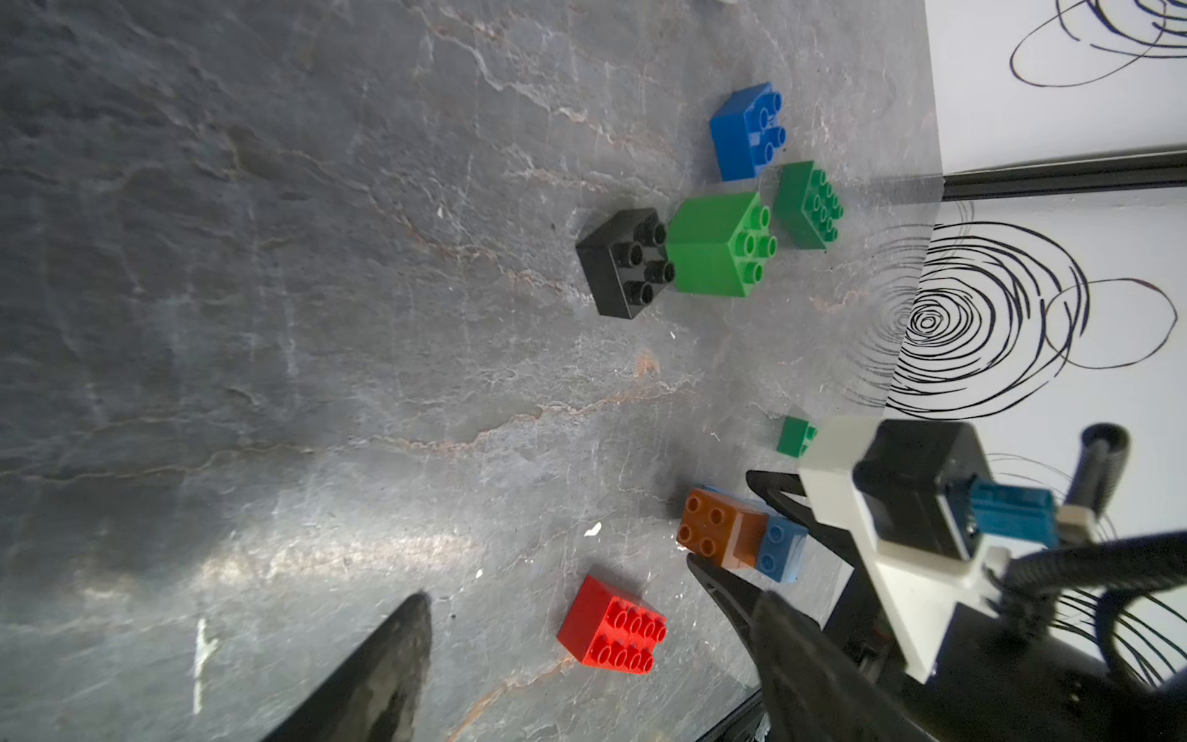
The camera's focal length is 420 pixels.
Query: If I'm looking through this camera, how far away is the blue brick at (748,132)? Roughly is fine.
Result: About 0.21 meters
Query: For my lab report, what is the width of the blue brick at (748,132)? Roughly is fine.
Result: About 0.04 meters
